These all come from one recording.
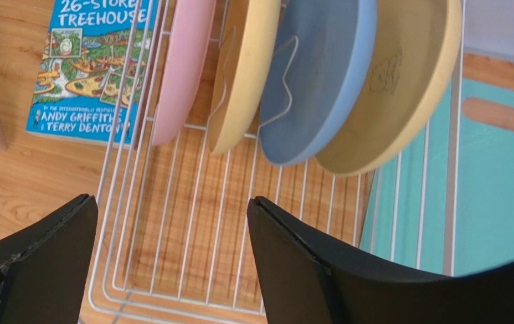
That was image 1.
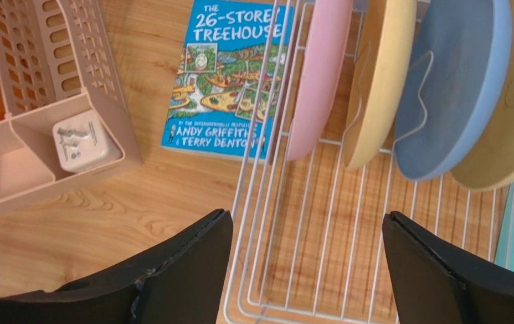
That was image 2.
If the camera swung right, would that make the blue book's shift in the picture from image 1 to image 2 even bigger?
no
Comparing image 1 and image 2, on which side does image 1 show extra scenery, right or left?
right
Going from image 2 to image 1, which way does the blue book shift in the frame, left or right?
left
